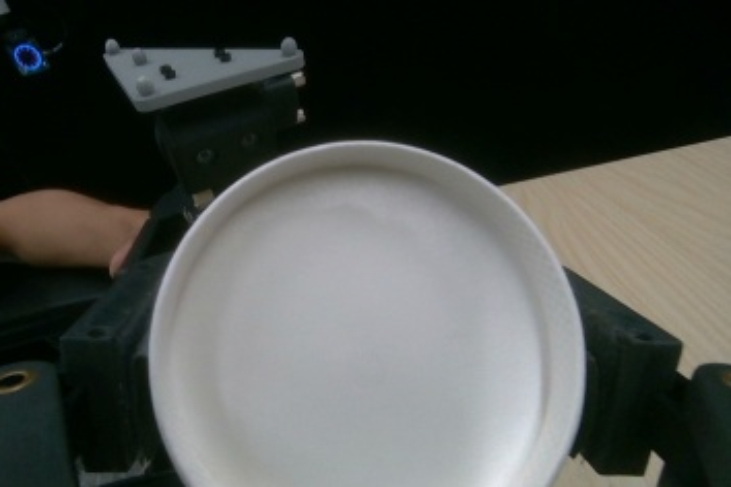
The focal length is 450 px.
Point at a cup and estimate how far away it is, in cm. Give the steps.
Pixel: (370, 331)
Edge pixels: (153, 317), (579, 317)
Span in the image = 579 − 153 = 426 px
True span ≈ 6.4 cm
Distance = focal length × true span / span in the image = 450 × 6.4 / 426 = 6.8 cm
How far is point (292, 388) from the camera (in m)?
0.070
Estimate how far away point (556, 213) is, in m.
0.393
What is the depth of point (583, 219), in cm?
37.7
